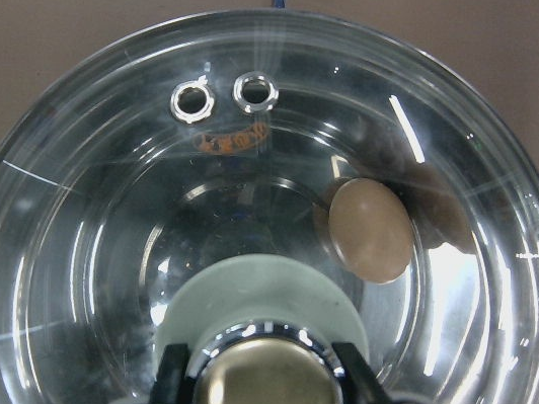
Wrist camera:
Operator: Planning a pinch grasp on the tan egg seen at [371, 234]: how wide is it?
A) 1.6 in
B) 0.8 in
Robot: A
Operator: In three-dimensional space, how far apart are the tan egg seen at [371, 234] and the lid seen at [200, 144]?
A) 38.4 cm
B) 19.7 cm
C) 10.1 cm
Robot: C
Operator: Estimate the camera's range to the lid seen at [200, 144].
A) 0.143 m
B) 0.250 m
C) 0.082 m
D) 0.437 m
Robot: B
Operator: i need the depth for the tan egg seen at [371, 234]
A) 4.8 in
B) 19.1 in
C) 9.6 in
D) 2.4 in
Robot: C
